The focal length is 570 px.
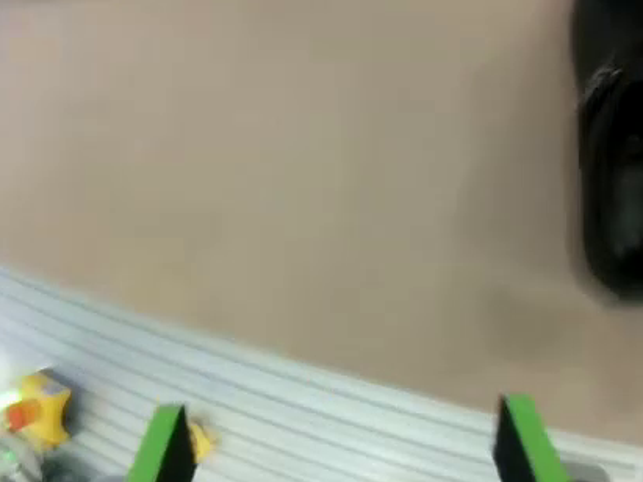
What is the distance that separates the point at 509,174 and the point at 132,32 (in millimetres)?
360

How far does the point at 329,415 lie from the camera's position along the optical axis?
584mm

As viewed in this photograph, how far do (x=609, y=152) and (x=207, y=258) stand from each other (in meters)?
0.319

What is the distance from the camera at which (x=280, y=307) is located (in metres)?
0.445

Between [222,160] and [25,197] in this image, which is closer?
[222,160]

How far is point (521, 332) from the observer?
374 mm

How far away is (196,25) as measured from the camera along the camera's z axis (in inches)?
18.18

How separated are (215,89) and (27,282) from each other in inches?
19.75

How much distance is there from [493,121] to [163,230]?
0.288 meters

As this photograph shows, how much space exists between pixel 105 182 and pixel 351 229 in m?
0.248

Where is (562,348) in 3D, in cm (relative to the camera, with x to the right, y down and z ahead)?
(16.5, 7.4, 36.3)

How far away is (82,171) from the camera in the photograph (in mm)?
522

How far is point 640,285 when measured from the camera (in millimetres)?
264

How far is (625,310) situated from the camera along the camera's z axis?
345mm

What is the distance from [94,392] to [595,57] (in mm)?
708

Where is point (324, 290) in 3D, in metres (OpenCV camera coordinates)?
(0.002, 0.037, 0.430)

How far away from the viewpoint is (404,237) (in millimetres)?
403

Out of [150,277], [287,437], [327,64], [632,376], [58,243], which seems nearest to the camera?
[632,376]

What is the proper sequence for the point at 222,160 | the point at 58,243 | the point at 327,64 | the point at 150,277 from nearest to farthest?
the point at 327,64
the point at 222,160
the point at 150,277
the point at 58,243

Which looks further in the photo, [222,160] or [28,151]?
[28,151]

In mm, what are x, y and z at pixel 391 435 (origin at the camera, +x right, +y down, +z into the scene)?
(71, 199, 558)

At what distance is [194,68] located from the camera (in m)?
0.464
